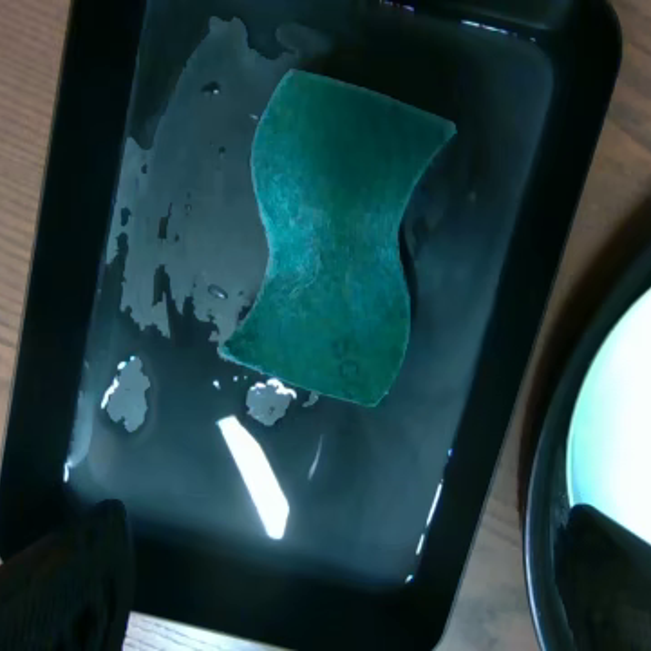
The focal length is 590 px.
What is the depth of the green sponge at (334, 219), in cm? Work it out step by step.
Physical size ~ 11.3 cm
Opposite edges: (297, 386), (364, 90)
Apparent size = sqrt((364 - 297)**2 + (386 - 90)**2) = 303 px
Distance from the camera = focal length * physical size / apparent size = 590 * 11.3 / 303 = 22.0 cm
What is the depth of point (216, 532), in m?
0.271
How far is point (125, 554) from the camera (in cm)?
9.6
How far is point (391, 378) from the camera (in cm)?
23.3
